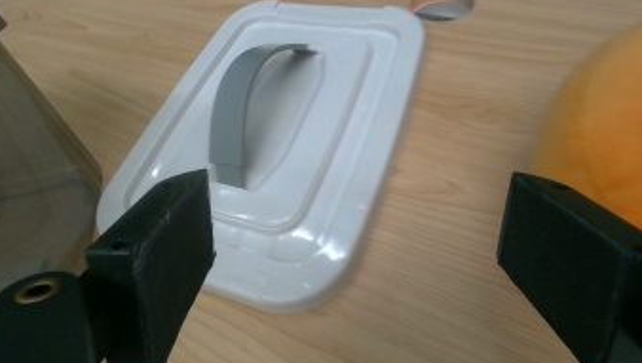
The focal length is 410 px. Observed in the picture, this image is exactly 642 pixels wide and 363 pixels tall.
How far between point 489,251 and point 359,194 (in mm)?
73

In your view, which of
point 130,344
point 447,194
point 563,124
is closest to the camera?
point 130,344

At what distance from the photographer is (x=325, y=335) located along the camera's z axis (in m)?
0.202

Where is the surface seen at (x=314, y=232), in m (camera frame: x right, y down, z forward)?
(-0.004, 0.028, 0.226)

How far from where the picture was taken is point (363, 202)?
0.230 m

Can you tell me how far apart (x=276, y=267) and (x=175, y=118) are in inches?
5.77

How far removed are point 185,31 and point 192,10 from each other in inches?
1.24

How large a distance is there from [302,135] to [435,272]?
116 mm

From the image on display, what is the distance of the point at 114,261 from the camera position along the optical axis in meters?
0.066

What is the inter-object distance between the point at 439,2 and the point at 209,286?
288 mm

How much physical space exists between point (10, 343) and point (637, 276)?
0.092m

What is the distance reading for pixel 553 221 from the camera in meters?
0.083

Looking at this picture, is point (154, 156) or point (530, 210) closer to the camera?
point (530, 210)

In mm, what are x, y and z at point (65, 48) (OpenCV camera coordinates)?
(-242, -126, 384)

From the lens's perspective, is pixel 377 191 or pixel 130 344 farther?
pixel 377 191

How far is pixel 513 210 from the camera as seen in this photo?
0.096 meters

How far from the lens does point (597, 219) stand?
7.7 centimetres

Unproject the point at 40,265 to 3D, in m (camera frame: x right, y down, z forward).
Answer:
(-0.155, 0.046, 0.225)

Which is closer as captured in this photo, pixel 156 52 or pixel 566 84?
pixel 566 84

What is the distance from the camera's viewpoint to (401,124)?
267mm

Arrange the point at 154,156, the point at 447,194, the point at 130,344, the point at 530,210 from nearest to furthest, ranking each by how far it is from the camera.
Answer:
the point at 130,344 → the point at 530,210 → the point at 447,194 → the point at 154,156

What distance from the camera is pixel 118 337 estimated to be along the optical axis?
0.069 meters

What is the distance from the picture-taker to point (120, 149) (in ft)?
0.974
